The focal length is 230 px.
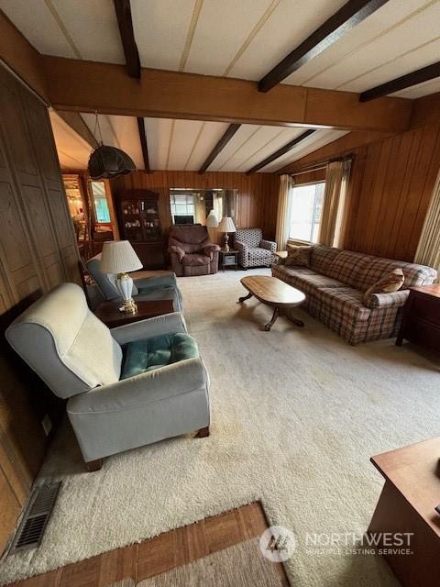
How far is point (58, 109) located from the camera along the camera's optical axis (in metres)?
1.95

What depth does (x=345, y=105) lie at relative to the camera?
2424mm

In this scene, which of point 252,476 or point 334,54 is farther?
point 334,54

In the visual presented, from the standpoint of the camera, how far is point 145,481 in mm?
1257

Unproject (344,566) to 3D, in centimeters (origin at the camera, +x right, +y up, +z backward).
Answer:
(51, -112, -96)

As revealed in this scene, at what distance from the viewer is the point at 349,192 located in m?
3.53

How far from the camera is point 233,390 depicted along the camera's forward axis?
188cm

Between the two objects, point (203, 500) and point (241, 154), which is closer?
point (203, 500)

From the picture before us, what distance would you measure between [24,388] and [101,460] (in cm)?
59

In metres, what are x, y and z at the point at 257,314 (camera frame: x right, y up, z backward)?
(0.52, -0.29, -3.24)

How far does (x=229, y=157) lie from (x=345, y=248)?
279 centimetres

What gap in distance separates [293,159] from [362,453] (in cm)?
512

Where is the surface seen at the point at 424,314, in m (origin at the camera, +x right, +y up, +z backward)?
(1.95, -0.20, -2.22)

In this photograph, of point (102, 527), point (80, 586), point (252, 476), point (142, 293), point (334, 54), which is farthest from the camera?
point (142, 293)

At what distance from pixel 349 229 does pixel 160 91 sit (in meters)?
3.09

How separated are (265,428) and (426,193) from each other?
301cm

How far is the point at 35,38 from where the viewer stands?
1556mm

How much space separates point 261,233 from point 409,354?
4545mm

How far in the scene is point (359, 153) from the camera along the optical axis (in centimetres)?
334

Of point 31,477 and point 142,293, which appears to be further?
point 142,293

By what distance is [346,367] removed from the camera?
213cm

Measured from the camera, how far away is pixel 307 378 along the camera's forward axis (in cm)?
200

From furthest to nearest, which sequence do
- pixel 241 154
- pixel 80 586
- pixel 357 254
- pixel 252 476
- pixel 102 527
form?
pixel 241 154 → pixel 357 254 → pixel 252 476 → pixel 102 527 → pixel 80 586
